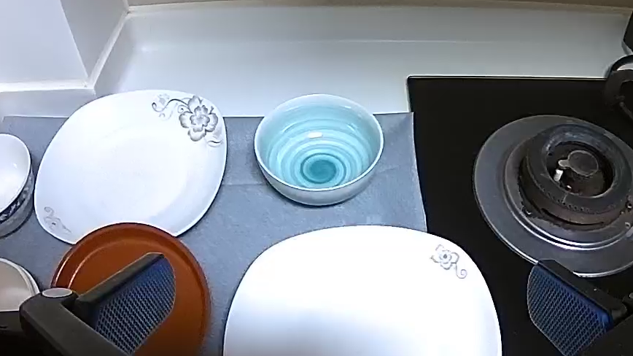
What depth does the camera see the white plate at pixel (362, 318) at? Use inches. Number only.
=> 15.8
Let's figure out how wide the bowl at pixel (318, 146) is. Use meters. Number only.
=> 0.119
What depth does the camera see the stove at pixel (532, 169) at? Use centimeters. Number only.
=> 47.7
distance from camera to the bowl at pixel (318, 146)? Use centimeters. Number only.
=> 53.0
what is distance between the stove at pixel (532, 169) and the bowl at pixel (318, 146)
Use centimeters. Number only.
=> 20.9
